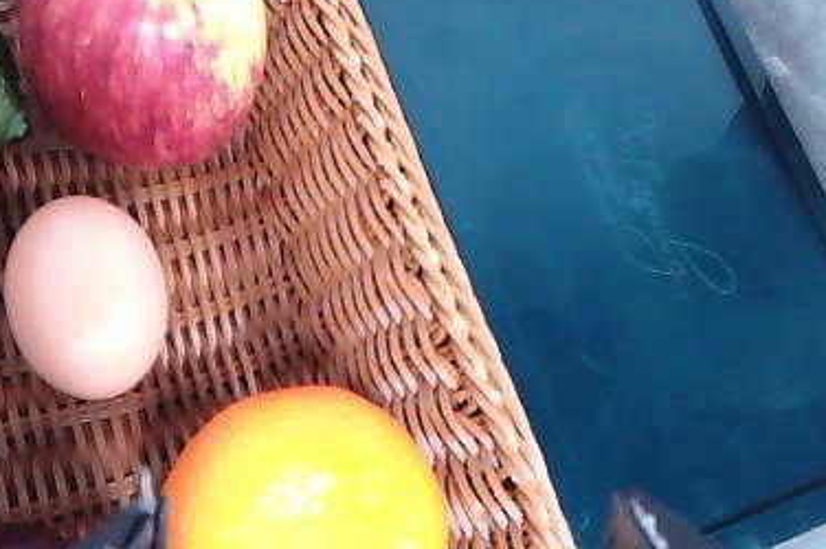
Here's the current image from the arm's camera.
gripper opening for the egg at (86, 284): 4cm.
